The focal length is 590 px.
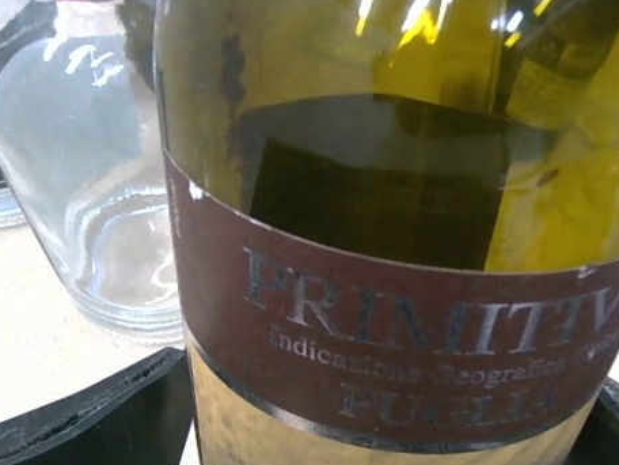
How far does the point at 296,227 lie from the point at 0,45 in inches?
6.35

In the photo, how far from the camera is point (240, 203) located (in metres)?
0.065

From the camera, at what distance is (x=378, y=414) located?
7.0 cm

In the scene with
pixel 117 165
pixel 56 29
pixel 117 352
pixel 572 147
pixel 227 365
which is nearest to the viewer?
pixel 572 147

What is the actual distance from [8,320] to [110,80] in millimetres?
166

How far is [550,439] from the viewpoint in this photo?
0.079m

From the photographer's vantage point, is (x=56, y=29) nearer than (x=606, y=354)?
No

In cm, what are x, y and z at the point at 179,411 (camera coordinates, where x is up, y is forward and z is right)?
(-4.2, 14.1, -3.0)

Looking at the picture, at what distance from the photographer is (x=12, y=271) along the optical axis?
31.1 cm

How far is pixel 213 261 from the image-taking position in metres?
0.073

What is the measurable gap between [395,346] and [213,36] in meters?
0.039

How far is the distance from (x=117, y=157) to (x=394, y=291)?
0.156 m

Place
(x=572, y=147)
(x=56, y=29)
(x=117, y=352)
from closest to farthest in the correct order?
(x=572, y=147)
(x=56, y=29)
(x=117, y=352)

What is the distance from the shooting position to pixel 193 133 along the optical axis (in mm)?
69

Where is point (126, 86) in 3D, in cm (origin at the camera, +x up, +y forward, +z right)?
(4.2, 18.1, -5.2)

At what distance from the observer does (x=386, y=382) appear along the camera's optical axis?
6.7 cm

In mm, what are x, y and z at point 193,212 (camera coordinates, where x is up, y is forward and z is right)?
(2, 72, -13)

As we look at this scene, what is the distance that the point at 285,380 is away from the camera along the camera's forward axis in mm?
73

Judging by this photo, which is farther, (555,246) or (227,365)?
(227,365)

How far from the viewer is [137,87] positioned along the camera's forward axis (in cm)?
18.2

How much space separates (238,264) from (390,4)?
0.032 m

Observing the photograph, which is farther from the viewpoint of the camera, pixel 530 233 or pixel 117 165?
pixel 117 165
